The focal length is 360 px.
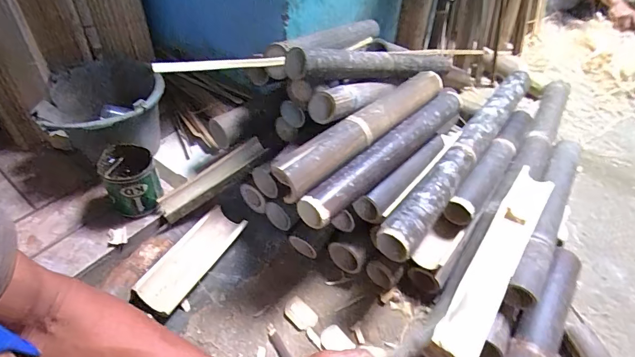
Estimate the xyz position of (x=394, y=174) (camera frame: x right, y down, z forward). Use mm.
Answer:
(146, -7, 691)

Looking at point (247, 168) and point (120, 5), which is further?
point (120, 5)

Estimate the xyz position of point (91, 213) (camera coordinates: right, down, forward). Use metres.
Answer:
(-0.457, 0.071, 0.725)

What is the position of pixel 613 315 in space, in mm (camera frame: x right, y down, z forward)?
(566, 261, 709)

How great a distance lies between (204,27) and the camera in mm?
941

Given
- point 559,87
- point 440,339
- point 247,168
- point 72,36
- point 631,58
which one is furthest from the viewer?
point 631,58

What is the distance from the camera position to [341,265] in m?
0.735

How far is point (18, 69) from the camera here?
2.373ft

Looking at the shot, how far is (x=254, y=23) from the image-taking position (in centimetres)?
87.9

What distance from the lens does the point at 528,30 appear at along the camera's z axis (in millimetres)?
1492

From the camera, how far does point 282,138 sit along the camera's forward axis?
83.3cm

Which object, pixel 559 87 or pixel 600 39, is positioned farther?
pixel 600 39

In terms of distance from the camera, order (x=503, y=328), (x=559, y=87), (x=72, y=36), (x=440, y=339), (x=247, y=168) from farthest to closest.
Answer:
(x=559, y=87)
(x=72, y=36)
(x=247, y=168)
(x=503, y=328)
(x=440, y=339)

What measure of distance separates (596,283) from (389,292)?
436 mm

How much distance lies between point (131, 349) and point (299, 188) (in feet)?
0.993

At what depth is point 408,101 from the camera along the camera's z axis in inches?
29.64

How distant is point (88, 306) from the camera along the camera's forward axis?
340 millimetres

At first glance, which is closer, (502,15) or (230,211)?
(230,211)

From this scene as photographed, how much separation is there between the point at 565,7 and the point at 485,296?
73.20 inches

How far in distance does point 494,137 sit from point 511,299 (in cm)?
34.9

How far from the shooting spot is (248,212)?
0.813 metres

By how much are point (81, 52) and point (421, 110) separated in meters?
0.801

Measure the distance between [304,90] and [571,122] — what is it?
90.1 cm
